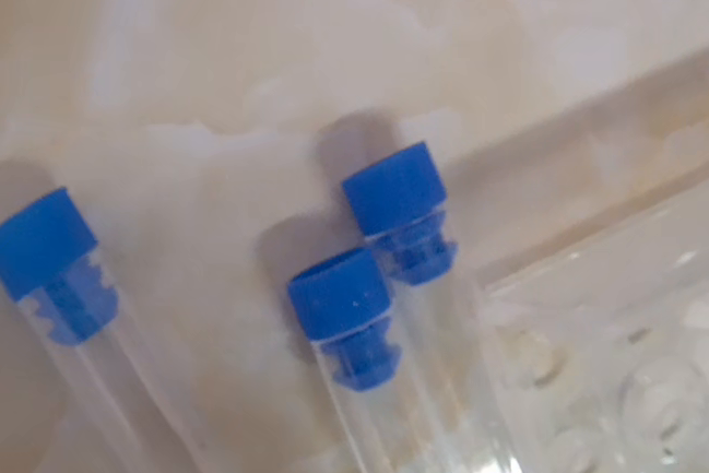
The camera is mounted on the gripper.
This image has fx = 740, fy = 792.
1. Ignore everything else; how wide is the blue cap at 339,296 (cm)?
1.4 cm
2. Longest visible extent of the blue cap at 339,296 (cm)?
2.1 cm
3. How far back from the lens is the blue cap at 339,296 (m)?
0.121 m
